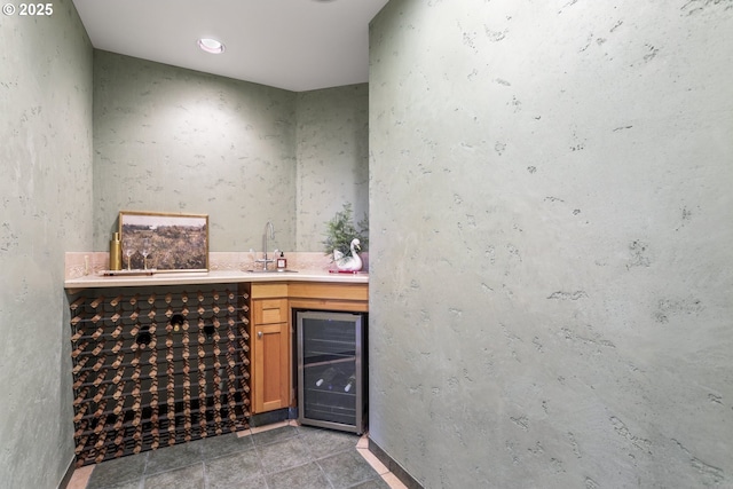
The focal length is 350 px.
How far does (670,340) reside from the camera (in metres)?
0.85

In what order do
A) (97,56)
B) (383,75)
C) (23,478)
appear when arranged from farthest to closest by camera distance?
(97,56), (383,75), (23,478)

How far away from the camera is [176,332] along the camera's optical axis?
2.60 meters

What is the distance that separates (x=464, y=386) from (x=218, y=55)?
2.80 m

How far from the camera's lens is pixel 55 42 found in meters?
1.79

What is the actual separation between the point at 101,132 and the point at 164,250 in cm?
97

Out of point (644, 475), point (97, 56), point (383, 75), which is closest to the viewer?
point (644, 475)

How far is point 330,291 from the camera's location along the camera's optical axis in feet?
7.91

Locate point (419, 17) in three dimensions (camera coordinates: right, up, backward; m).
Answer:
(0.27, 1.16, -1.78)

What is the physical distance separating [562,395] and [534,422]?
170mm

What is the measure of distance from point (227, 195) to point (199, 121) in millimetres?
630

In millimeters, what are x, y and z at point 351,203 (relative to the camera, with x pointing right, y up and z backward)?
(-140, 372, -3137)

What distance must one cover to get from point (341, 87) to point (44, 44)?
2063 millimetres

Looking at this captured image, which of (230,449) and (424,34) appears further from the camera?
(230,449)

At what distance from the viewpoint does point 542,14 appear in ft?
3.80

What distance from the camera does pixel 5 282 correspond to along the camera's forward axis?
1.27 m

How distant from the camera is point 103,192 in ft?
8.49

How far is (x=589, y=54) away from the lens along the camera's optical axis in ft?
3.34

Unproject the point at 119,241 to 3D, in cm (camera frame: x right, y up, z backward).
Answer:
(-184, 3, -259)

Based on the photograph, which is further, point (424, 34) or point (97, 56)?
point (97, 56)

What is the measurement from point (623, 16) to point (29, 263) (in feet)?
7.56

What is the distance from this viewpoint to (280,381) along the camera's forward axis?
254 centimetres

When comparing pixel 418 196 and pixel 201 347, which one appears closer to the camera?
pixel 418 196
